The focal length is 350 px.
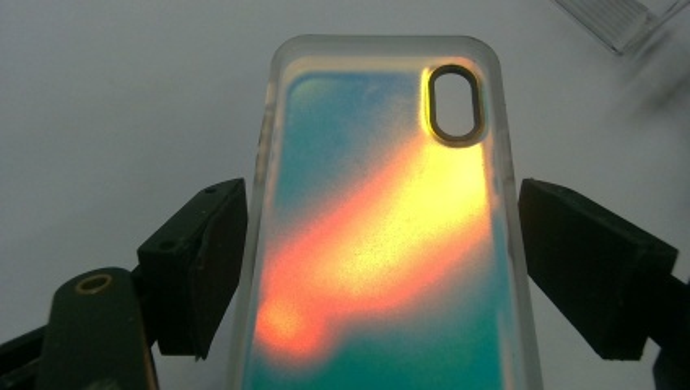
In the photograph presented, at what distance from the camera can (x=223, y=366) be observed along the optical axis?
145 mm

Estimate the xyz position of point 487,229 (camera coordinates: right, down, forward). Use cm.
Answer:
(3.5, 0.9, 8.7)

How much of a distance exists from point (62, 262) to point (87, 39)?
0.121 metres

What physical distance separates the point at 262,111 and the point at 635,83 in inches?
12.08

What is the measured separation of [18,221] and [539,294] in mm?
255

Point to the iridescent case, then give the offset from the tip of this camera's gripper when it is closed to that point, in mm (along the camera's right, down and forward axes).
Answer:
(383, 244), offset (-1, 10, -25)

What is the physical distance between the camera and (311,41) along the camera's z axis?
101 mm

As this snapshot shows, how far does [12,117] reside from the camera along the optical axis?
0.164 meters

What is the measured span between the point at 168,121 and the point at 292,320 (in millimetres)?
144

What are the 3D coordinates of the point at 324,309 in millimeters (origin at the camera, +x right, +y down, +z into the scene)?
(-5, 27, 83)

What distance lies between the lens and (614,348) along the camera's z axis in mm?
73

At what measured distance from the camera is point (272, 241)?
87mm

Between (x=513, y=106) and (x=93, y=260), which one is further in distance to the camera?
(x=513, y=106)

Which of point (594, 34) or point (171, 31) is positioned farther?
point (594, 34)

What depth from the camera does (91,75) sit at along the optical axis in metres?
0.181

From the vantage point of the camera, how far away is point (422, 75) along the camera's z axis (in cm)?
9.8

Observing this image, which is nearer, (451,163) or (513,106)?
(451,163)

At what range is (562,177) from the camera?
234 mm
